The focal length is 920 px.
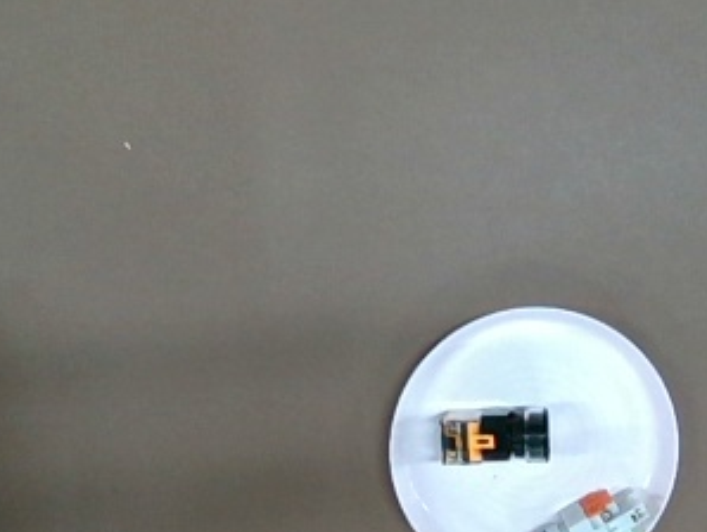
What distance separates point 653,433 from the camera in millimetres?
569

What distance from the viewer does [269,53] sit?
592mm

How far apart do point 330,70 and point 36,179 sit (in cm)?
20.0

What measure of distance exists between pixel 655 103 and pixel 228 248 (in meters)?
0.285

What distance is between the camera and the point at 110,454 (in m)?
0.609

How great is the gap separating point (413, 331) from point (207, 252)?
5.56 inches

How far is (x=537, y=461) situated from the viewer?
54.7cm

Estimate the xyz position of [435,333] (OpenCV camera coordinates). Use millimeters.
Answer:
(53, 44, 589)

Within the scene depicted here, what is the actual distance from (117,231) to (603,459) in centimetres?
34.5

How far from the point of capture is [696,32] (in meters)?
0.569

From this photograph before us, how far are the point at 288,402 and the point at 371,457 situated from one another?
0.213 ft

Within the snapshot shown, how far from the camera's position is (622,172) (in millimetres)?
576

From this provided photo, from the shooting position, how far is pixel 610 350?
570mm

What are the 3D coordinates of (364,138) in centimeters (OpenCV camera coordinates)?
(0.8, -7.9, 58.9)

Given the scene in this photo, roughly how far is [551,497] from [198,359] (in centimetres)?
24.7

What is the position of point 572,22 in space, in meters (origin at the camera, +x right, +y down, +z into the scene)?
(0.137, -0.151, 0.576)

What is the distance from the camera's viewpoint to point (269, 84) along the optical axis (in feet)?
1.945

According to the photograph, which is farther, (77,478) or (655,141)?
(77,478)

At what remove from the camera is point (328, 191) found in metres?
0.592
